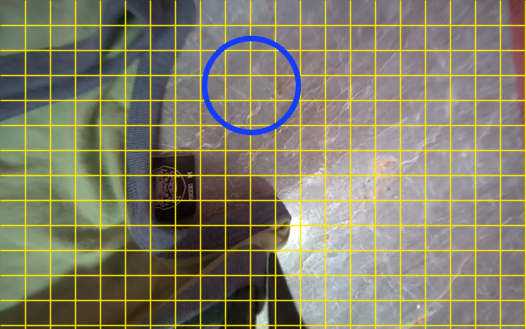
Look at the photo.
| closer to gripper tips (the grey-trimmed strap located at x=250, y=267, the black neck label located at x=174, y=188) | The grey-trimmed strap. |
